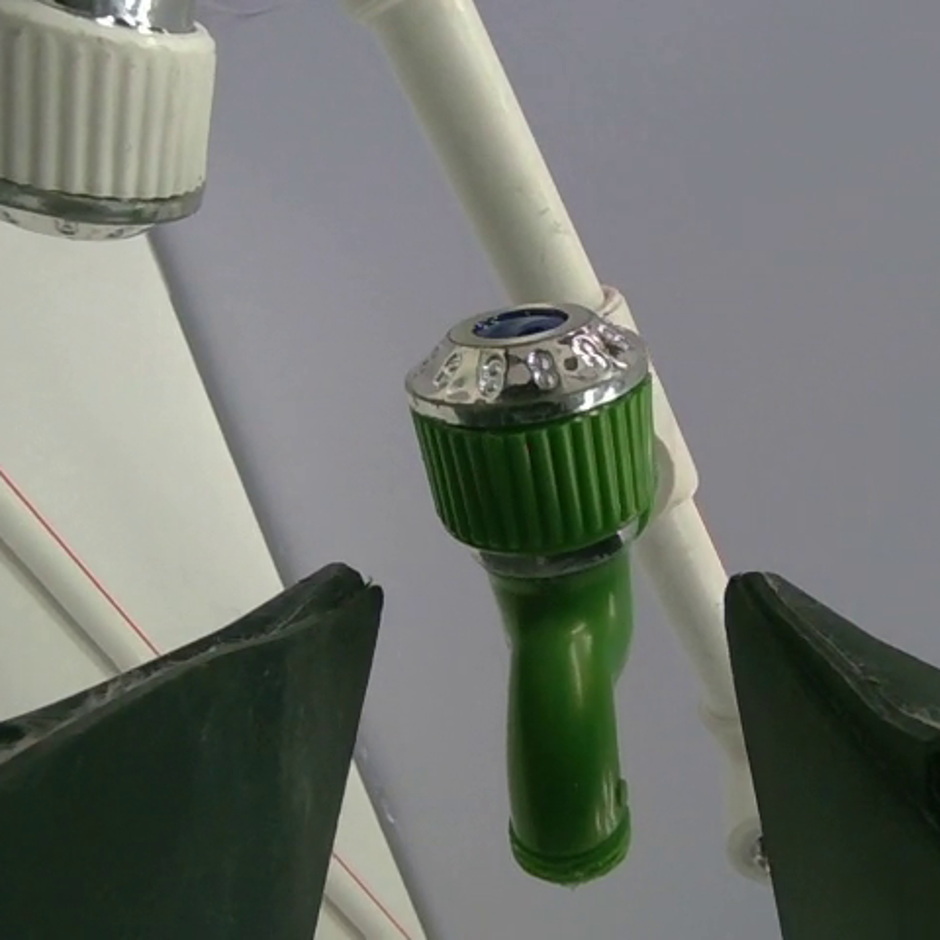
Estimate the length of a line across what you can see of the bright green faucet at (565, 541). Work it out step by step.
Physical size: about 8.7 cm
Edges: (511, 308), (630, 821)
Apparent size = sqrt((630 - 511)^2 + (821 - 308)^2) = 527 px
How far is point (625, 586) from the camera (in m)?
0.144
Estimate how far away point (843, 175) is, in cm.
62.0
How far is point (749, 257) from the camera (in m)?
0.640
